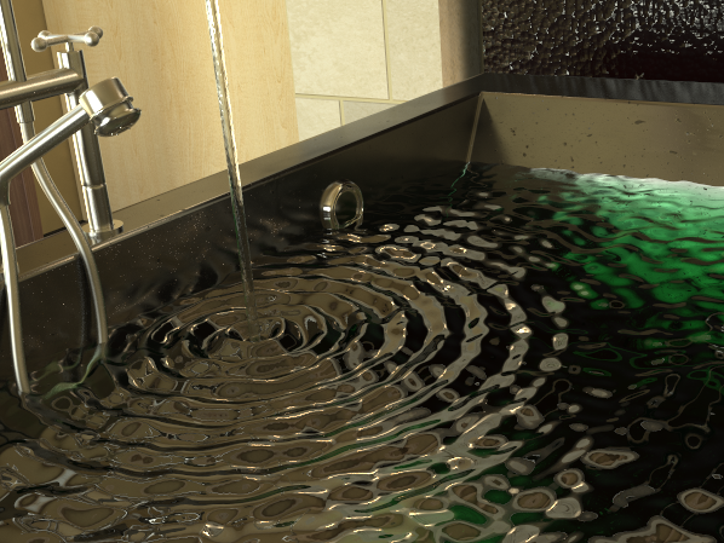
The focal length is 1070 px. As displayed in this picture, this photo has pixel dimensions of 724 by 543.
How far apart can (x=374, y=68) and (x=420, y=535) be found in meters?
1.91

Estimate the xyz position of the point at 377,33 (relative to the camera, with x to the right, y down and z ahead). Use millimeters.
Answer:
(37, -575, 2615)

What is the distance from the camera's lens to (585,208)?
166 cm

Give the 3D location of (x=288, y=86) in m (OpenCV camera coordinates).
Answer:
(-0.22, -0.56, 3.27)

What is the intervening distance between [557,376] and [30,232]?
2.14m

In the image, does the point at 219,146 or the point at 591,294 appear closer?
the point at 591,294

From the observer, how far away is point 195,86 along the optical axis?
11.5 ft

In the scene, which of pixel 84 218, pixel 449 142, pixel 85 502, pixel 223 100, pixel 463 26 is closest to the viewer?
pixel 85 502

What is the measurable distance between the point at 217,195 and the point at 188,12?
82.2 inches

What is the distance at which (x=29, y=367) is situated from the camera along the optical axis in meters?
1.25

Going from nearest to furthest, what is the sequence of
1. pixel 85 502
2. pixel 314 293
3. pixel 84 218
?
pixel 85 502 < pixel 314 293 < pixel 84 218

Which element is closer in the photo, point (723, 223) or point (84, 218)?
point (723, 223)

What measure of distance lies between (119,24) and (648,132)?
2.30m

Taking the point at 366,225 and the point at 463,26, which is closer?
the point at 366,225

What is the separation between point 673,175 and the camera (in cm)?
177

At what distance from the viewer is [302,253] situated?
5.13 feet

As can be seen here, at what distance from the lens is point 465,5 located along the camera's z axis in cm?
258

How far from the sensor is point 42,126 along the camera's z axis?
389 centimetres

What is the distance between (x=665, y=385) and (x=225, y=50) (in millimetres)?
2526

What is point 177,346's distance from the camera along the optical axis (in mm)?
1277

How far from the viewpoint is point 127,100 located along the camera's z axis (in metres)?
1.10

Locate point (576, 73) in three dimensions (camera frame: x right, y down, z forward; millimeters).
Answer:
(469, -432, 2356)

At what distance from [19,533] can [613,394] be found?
1.92ft
